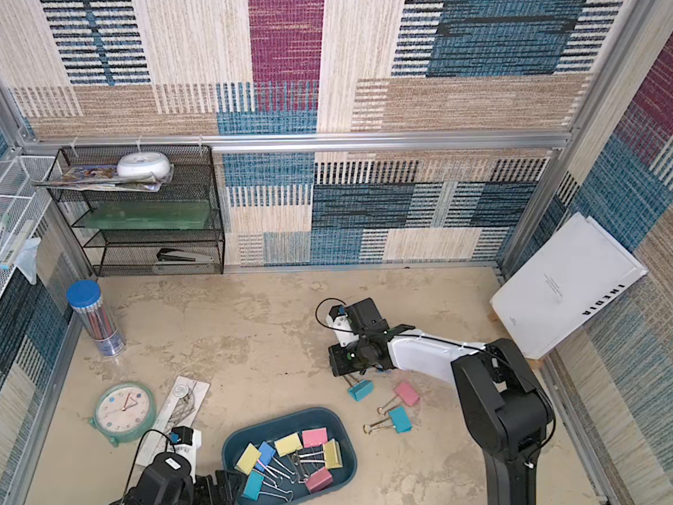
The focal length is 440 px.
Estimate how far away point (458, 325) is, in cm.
112.7
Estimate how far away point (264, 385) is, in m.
1.001
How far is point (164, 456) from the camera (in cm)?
64.6
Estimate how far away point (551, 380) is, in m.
1.049
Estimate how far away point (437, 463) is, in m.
0.886
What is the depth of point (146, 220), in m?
0.960
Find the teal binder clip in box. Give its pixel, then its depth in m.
(254, 480), 0.846 m
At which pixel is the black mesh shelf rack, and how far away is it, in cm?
(134, 208), 109.7 cm
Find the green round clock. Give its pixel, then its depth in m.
(125, 410), 0.936 m
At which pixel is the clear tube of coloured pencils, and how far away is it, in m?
(84, 295), 0.929 m
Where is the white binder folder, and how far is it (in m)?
(561, 285), 0.903 m
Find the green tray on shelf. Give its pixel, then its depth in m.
(160, 213), 0.987 m
